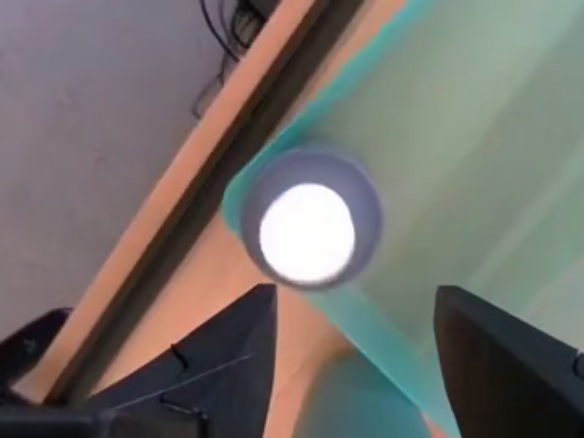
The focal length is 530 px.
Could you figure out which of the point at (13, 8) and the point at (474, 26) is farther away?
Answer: The point at (13, 8).
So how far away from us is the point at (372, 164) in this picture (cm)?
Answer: Around 31 cm.
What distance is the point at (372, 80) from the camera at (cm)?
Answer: Around 30 cm.
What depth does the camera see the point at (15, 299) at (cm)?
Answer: Around 123 cm.
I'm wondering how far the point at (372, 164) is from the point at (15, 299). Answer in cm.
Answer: Around 118 cm.
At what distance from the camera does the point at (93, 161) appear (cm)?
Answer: Around 116 cm.
